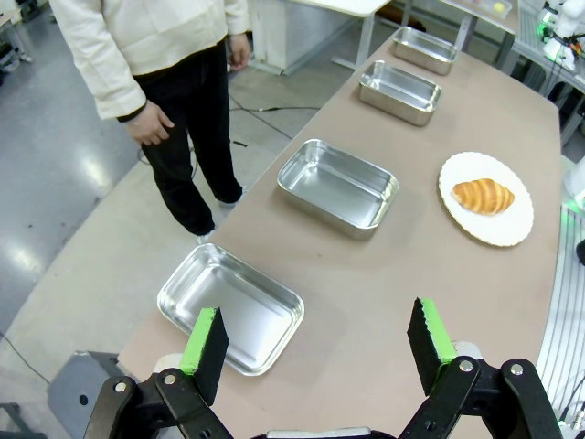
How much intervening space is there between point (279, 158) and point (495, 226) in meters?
0.438

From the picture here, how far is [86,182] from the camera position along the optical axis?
1.728 metres

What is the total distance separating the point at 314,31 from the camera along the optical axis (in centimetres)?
215.3

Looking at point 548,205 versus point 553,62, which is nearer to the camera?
point 548,205

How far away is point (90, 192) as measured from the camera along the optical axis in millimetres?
1691

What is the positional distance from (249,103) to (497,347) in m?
1.938

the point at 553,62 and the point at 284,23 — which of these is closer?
the point at 553,62

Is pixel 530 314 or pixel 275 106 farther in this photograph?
pixel 275 106

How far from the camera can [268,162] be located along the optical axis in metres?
1.777

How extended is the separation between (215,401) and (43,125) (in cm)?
264.1

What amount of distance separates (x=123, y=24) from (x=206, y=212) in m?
0.929

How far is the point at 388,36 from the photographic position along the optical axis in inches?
99.29

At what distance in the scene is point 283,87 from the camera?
208.9 cm

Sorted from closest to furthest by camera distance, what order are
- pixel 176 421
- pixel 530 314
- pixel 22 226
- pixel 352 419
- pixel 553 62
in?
pixel 176 421, pixel 352 419, pixel 530 314, pixel 553 62, pixel 22 226

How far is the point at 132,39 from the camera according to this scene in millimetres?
594

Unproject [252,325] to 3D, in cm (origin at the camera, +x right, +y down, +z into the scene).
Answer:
(-5.8, 14.7, 46.6)

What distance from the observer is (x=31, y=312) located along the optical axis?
1332 mm

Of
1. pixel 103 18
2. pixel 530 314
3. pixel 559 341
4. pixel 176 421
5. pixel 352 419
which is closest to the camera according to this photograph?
pixel 176 421

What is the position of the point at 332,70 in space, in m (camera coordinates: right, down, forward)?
(0.286, -1.099, 2.193)

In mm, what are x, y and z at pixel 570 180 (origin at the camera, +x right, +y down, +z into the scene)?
(851, -134, 750)

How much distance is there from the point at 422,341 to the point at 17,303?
2025 mm

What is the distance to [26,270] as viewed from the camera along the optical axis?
1440mm

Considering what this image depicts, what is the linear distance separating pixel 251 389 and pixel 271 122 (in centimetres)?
172.2
